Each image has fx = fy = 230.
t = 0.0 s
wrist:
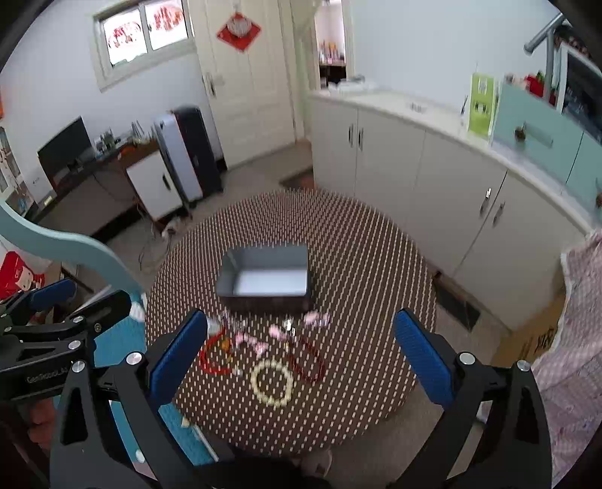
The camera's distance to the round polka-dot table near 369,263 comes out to 0.41 metres.
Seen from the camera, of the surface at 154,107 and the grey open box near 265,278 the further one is the surface at 154,107.
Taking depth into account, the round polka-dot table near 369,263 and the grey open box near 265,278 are 0.19 metres apart.
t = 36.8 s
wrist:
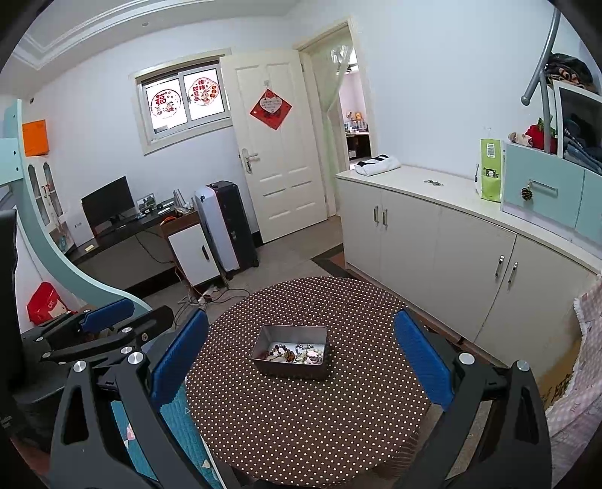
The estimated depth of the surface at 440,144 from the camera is 1.09 metres.
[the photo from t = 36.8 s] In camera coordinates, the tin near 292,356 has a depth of 0.45 metres.
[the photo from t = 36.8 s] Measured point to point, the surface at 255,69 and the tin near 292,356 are 2.34 metres apart.
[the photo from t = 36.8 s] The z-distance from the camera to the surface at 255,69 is 1.72 metres.
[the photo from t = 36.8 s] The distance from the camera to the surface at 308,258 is 2.14 metres.
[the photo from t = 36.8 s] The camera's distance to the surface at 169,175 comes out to 1.81 metres.
